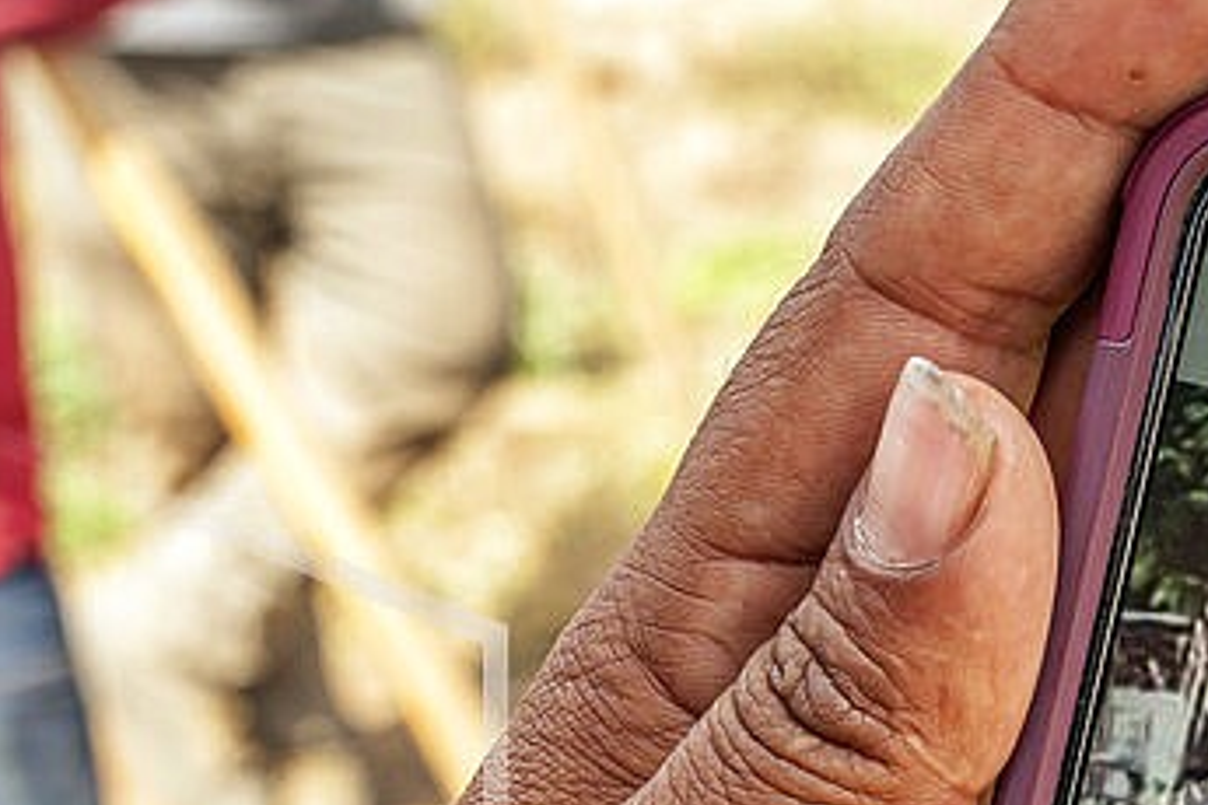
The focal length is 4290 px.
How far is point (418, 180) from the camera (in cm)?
390.6
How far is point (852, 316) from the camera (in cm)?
134.8
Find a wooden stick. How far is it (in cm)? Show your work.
Pixel: (267, 411)
Opposite edges: (50, 50), (467, 782)
Size in pixels = √((467 − 50)² + (782 − 50)²) = 842 px
Actual size ≈ 59.5 cm
Depth = focal length × actual size ÷ size in pixels = 4290 × 59.5 ÷ 842 = 303.2 cm
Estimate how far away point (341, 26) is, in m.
3.81
